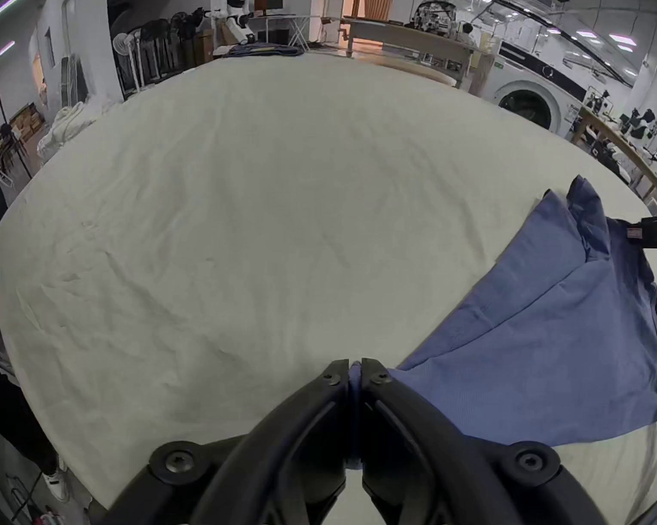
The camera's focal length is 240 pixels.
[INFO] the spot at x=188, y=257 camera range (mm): 190
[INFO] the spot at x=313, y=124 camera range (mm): 319
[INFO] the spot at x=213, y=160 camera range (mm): 260
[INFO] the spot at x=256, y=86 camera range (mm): 415
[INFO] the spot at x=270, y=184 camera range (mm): 241
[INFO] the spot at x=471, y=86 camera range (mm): 1040
